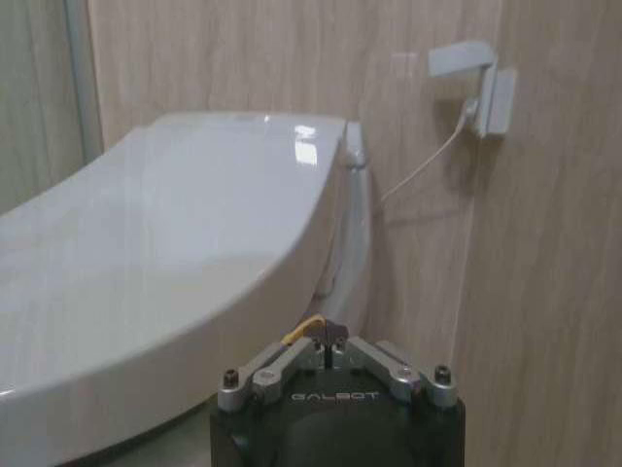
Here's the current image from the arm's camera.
Give the 3D distance separating the spot at (510, 197) and the spot at (312, 89). Tell me briefly.

Close to 45.6 centimetres.

Depth check: is the spot at (527, 437) in front of the spot at (510, 197) from the camera's point of view?

yes

Give me the depth of the spot at (393, 226). Tell me briefly.

Looks like 71.9 centimetres.

Q: distance between the spot at (337, 35) and the spot at (527, 437)? Tell me briefly.

About 66.5 centimetres, straight-line.

Estimate the distance between the camera and the spot at (516, 269). Tell me briefly.

The camera is 48.3 centimetres from the spot at (516, 269).

Estimate how far from the lens the spot at (317, 25) is. Tell me briefly.

Maybe 72.2 centimetres.

